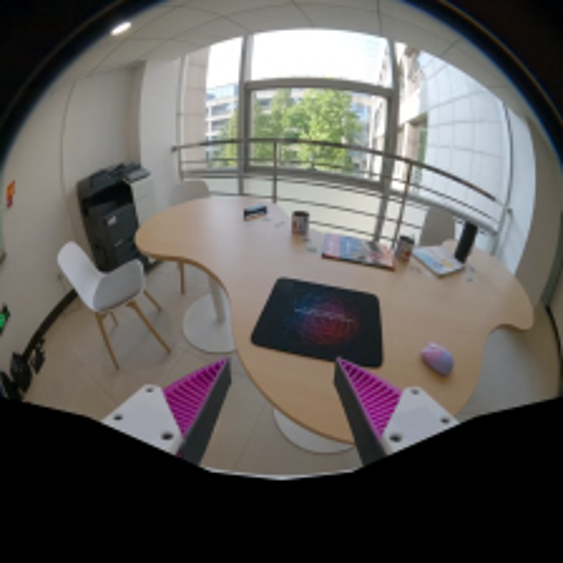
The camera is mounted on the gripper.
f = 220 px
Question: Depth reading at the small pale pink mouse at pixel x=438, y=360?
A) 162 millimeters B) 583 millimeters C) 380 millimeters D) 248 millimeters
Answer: C

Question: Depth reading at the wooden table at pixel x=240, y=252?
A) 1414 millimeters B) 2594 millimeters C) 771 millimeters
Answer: C

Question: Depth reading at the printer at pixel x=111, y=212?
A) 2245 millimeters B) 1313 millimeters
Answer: B

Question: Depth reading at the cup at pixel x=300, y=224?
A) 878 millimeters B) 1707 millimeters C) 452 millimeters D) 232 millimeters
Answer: A

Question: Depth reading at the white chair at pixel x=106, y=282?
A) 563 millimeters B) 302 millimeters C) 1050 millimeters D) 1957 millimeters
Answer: C

